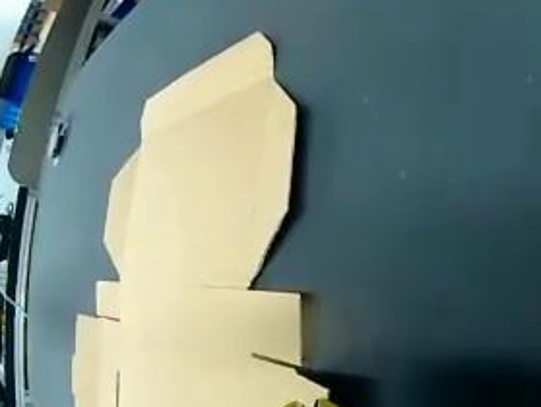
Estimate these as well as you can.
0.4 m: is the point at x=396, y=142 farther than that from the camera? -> no
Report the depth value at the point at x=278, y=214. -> Its depth is about 0.226 m.
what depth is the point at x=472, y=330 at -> Estimated at 0.137 m.
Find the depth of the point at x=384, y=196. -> 0.182 m.
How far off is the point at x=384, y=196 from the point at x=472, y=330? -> Close to 0.072 m.
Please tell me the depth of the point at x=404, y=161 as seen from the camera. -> Maybe 0.178 m.
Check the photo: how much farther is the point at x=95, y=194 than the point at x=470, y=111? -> Around 0.326 m, I think.
